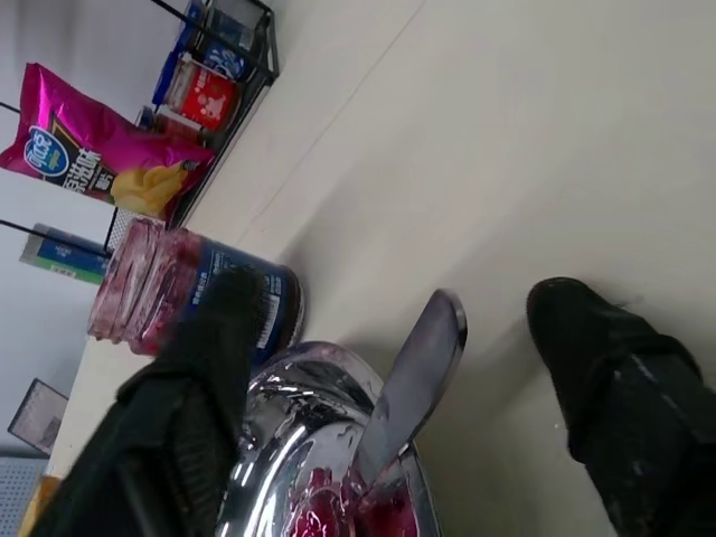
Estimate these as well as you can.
I want the one farther from the camera, the spot at column 663, row 137 or the spot at column 233, row 180.
the spot at column 233, row 180
distance from camera to the spot at column 454, row 187 (mm)?
around 162 mm
Give me the range from the camera to the spot at column 208, row 37. I need it in mm.
around 438 mm
Estimate the real-world distance between the spot at column 208, row 37 and the spot at column 454, row 187. I need it in mm.
around 386 mm
Which has the larger depth value, the spot at column 442, row 213 or the spot at column 396, row 397?
the spot at column 442, row 213
Along the viewing direction, how far away is the spot at column 195, row 256 (mm)?
around 189 mm
